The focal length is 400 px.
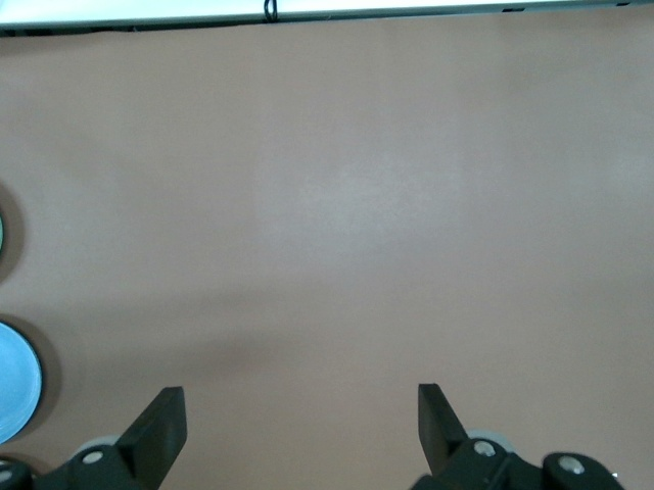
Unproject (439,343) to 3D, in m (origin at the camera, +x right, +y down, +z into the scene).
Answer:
(0.181, 0.159, 0.648)

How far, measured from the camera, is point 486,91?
0.64 metres

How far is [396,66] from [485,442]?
62.6 centimetres

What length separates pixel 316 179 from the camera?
624 mm

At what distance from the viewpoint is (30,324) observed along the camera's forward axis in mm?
599

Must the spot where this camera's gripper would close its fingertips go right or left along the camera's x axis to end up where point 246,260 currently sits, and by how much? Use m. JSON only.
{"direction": "left", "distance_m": 0.119}

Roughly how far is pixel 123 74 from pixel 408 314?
582 millimetres

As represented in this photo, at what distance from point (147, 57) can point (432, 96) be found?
0.45 metres

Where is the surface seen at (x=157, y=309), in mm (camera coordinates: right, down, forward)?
(-267, 99, 613)

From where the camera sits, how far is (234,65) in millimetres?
610

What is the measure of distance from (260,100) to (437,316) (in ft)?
1.47

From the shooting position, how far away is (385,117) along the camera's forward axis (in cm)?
62.9

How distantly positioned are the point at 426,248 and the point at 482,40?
35.1 cm

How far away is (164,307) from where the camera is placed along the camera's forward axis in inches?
24.16

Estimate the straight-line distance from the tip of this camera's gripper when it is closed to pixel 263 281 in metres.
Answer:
0.47

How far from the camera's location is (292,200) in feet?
2.04

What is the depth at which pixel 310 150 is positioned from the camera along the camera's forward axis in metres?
0.62

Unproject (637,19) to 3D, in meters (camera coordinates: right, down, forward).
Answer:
(0.511, -0.377, 0.654)

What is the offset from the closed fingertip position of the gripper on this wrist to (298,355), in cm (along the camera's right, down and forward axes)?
(-3.8, 11.5, 46.8)

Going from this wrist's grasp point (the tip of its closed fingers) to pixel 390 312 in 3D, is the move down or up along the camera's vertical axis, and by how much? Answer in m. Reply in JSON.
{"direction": "down", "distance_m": 0.048}

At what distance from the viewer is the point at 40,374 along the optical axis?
0.59 meters
